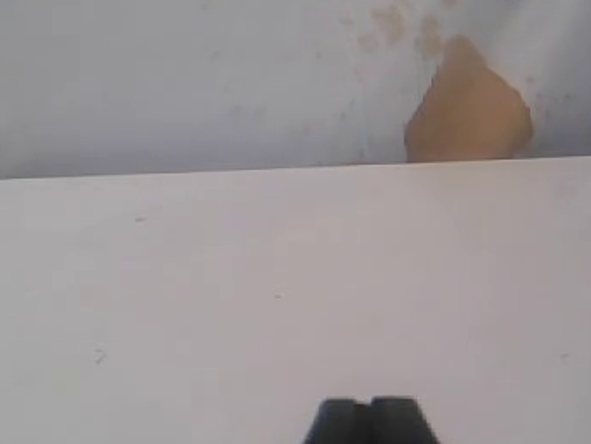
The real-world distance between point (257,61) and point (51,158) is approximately 8.6 inches.
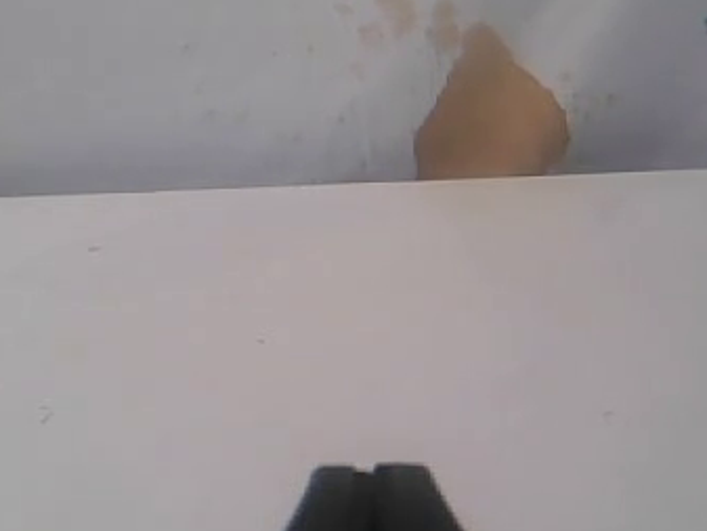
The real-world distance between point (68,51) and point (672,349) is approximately 18.7 inches.
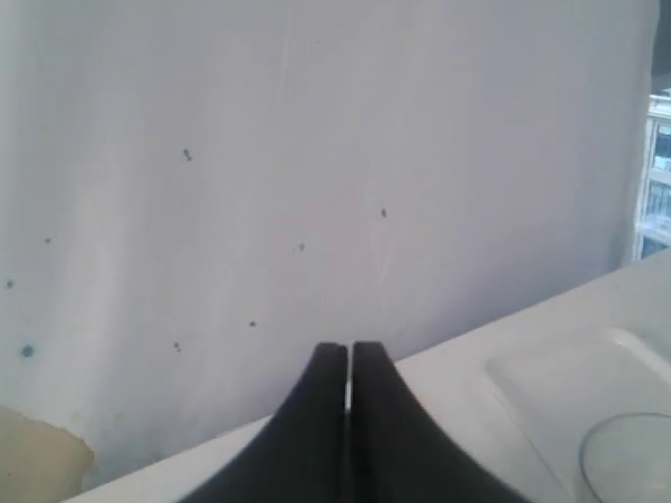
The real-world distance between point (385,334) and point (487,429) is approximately 6.6 inches.
